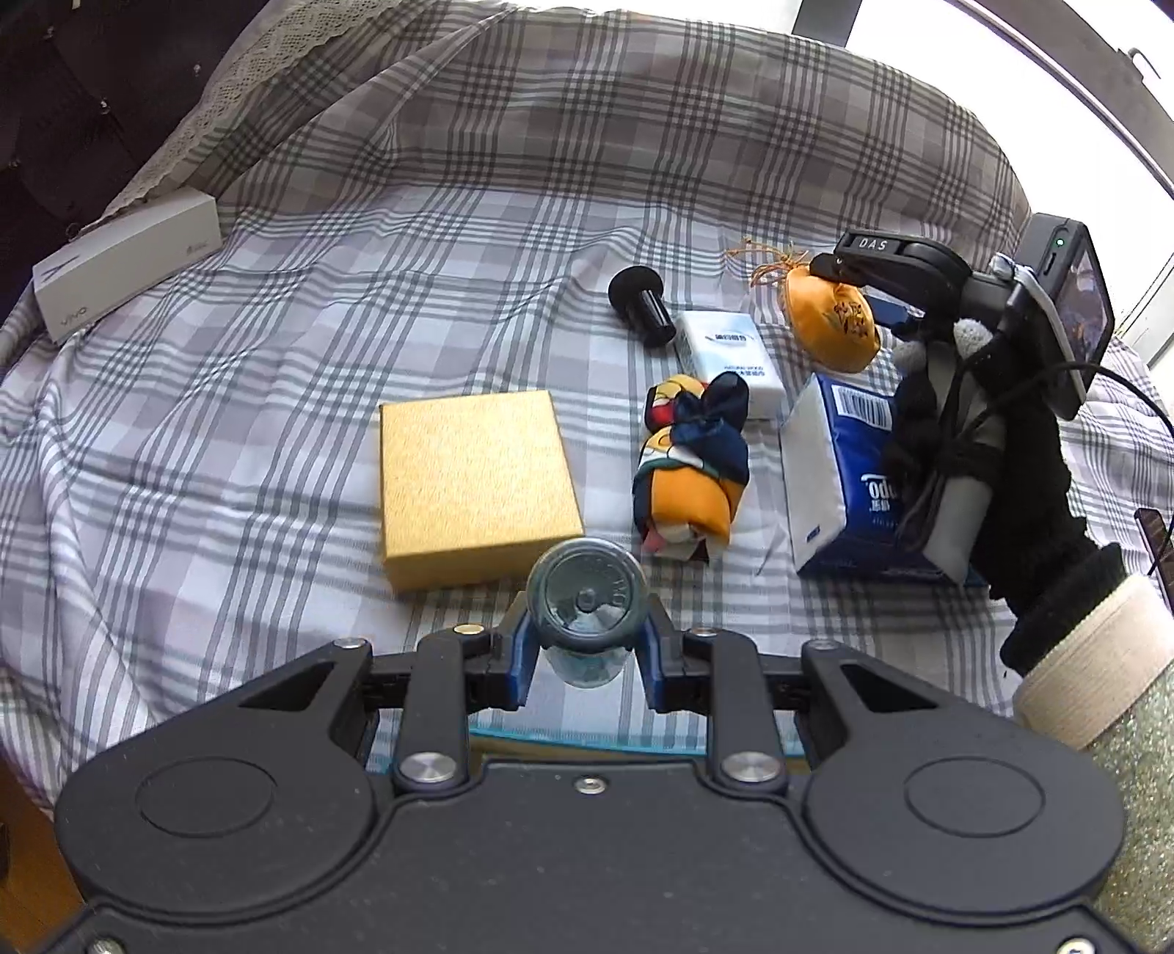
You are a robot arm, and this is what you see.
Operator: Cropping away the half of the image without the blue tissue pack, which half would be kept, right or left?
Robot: Right
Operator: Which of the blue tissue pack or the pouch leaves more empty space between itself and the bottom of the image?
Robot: The pouch
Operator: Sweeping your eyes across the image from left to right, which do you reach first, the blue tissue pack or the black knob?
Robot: The black knob
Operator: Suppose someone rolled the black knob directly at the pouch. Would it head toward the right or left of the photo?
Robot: Right
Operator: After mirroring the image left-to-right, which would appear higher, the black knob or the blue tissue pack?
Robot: The black knob
